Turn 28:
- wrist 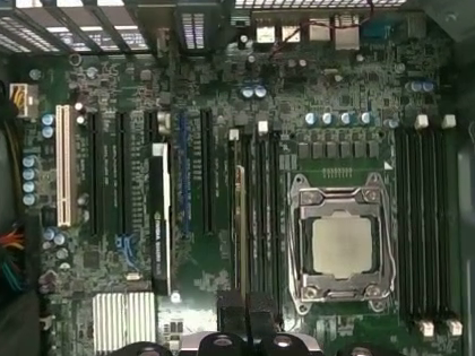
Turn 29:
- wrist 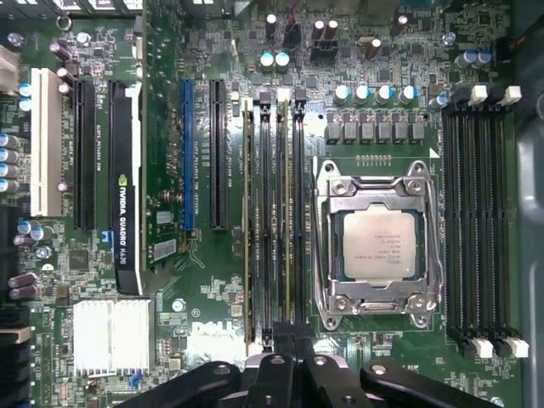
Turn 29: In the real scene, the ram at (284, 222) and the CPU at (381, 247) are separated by 0.060 metres, point to point.
